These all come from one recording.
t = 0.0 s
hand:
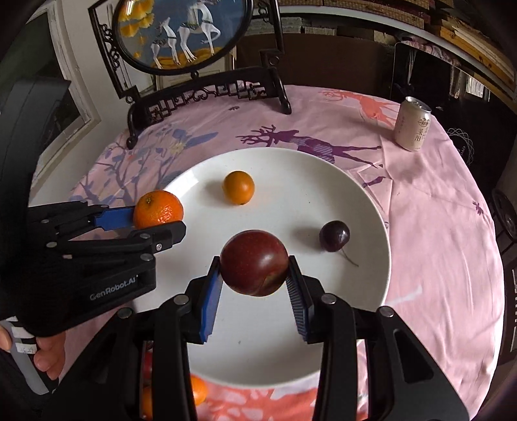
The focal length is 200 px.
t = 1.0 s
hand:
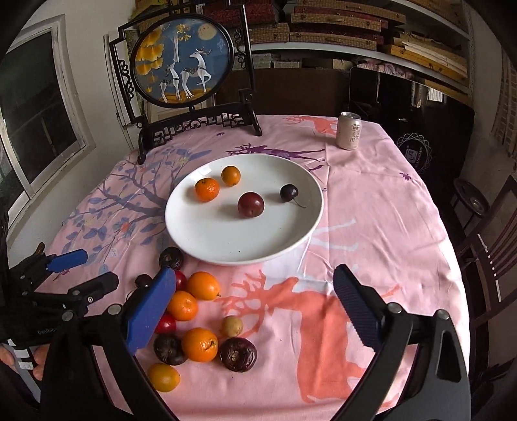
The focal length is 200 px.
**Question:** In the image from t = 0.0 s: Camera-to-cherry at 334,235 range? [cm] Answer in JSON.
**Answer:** {"result_cm": 16.9}

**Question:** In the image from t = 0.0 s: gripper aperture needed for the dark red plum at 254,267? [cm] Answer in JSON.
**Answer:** {"result_cm": 3.7}

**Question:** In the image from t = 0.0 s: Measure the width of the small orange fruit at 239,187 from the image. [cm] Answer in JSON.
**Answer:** {"result_cm": 3.6}

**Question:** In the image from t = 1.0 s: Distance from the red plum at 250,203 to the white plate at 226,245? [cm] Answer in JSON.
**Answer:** {"result_cm": 7.1}

